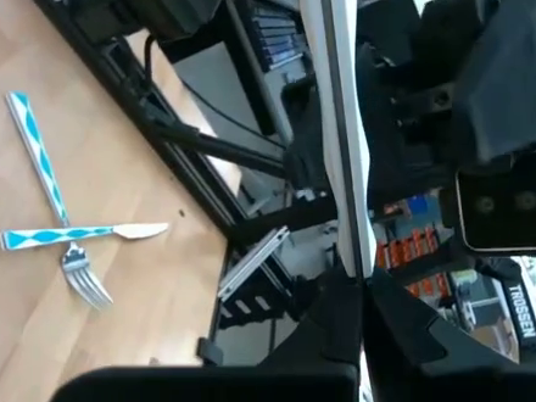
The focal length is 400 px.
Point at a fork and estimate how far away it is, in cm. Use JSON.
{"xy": [84, 282], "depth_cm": 37.6}
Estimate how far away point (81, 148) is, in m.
0.416
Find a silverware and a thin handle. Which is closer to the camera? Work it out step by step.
Silverware: pixel (18, 239), depth ≈ 31.3 cm
Thin handle: pixel (18, 102), depth ≈ 35.4 cm
Comparison: 31.3 < 35.4
Closer to the camera: silverware
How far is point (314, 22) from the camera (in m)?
0.076
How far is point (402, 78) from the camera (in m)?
0.169
